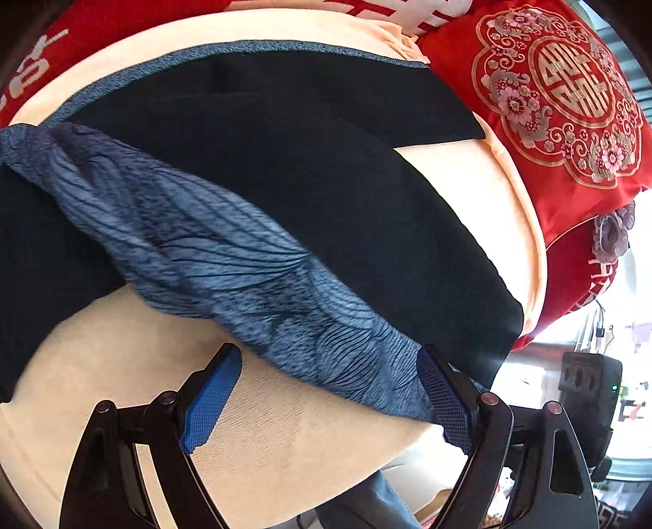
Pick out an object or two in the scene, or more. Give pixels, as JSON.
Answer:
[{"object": "blue leaf-patterned waistband", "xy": [228, 268]}, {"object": "peach cushion", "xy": [135, 366]}, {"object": "red embroidered pillow", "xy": [571, 94]}]

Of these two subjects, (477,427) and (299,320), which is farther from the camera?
(299,320)

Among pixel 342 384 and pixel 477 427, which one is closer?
pixel 477 427

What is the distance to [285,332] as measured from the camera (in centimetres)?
12.1

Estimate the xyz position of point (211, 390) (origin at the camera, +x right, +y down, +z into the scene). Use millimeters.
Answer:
(-43, 42, 80)

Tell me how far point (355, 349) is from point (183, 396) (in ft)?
0.291

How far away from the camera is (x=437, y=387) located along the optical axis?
89 mm

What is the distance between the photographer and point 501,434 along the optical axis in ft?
0.165

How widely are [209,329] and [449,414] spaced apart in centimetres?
11.7

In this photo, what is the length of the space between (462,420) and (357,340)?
73 millimetres

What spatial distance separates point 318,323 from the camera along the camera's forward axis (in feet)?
0.406

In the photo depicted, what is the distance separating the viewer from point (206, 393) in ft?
0.248

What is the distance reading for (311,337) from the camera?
12.4 centimetres

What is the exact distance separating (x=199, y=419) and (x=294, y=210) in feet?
0.331

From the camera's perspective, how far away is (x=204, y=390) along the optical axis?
75 mm

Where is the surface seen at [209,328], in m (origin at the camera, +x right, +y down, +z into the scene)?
(-0.061, 0.027, 0.118)

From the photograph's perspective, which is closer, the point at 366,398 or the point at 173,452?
the point at 173,452

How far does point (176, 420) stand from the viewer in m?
0.061
